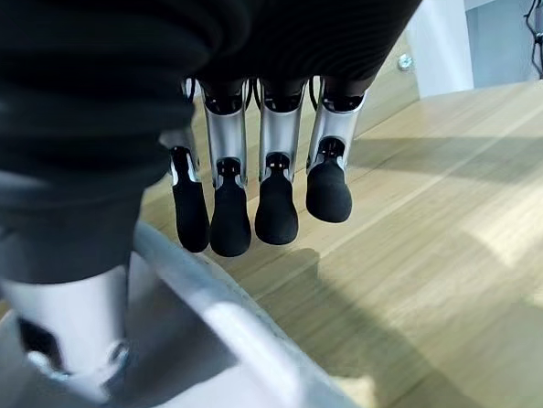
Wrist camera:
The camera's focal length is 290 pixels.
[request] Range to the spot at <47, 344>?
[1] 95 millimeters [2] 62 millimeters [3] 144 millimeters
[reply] 2
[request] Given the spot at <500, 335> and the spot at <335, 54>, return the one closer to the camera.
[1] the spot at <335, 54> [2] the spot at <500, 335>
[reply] 1
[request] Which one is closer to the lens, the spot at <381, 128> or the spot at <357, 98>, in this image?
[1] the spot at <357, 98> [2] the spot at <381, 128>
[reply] 1
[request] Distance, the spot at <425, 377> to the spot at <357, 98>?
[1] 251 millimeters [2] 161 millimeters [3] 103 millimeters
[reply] 3
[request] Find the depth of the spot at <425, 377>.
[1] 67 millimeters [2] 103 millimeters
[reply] 2
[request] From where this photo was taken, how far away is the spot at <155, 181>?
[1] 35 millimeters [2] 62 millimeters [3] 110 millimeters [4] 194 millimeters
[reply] 2
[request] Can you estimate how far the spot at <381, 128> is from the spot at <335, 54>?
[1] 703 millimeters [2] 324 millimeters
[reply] 2
